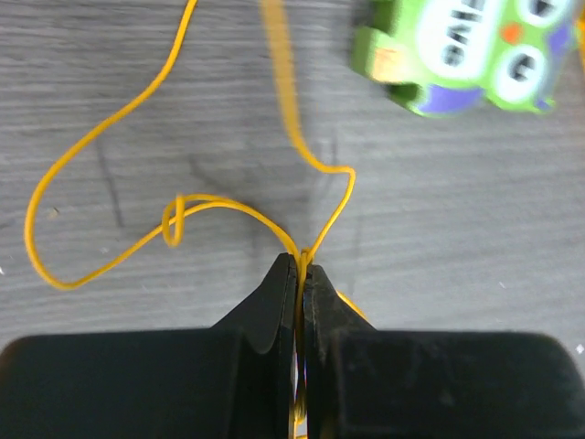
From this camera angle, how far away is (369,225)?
165 mm

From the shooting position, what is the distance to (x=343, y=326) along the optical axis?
83 mm

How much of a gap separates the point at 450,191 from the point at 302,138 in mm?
69

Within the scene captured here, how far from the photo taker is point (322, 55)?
129mm

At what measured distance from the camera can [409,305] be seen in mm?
192

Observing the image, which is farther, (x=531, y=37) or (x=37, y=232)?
(x=37, y=232)

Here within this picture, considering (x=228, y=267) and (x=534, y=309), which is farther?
(x=534, y=309)

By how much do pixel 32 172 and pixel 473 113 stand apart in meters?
0.157

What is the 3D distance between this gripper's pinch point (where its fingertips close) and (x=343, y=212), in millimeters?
29

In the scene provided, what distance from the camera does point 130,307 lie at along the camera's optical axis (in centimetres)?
16.3

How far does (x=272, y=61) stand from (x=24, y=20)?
0.229 ft

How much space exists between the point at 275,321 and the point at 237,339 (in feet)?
0.166

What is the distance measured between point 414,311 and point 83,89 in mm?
168

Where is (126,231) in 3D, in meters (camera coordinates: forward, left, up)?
(0.147, 0.061, -0.005)

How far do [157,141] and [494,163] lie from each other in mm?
132

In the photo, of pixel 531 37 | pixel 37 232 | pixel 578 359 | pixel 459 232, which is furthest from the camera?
pixel 578 359

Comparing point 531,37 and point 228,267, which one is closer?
point 531,37

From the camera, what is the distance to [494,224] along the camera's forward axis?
0.177 metres

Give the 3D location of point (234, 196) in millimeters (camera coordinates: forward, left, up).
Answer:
(148, 21, 9)

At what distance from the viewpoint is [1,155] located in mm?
127

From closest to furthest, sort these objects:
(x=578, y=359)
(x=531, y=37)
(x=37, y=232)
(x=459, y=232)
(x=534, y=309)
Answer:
(x=531, y=37) < (x=37, y=232) < (x=459, y=232) < (x=534, y=309) < (x=578, y=359)

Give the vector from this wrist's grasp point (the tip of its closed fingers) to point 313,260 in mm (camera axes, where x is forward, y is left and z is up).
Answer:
(19, -6, 1)

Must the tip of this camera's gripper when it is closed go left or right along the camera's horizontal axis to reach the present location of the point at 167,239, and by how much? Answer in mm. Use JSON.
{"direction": "left", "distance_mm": 50}

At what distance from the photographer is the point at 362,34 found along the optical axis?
0.120m

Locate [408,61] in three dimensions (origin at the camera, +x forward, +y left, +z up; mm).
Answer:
(116, -35, 47)

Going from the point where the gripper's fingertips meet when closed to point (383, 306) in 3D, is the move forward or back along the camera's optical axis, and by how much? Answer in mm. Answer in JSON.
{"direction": "forward", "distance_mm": 40}

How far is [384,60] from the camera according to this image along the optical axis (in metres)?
0.115
